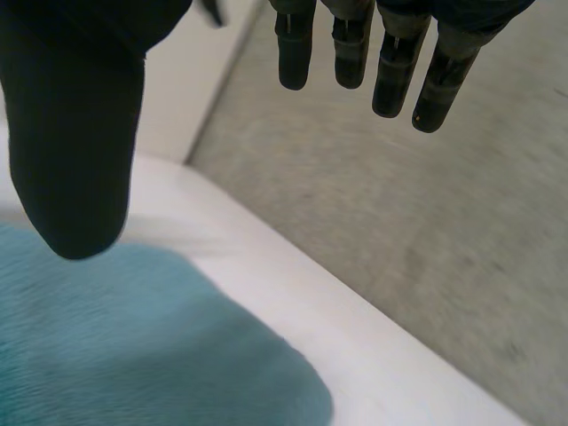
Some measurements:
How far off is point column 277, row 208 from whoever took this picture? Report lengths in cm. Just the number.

75.3

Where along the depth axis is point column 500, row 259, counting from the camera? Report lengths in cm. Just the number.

52.2

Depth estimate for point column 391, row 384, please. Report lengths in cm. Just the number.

43.0

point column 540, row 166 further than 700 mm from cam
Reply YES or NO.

NO

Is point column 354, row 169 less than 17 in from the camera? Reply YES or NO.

NO

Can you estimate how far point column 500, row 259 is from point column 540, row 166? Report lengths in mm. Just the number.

147

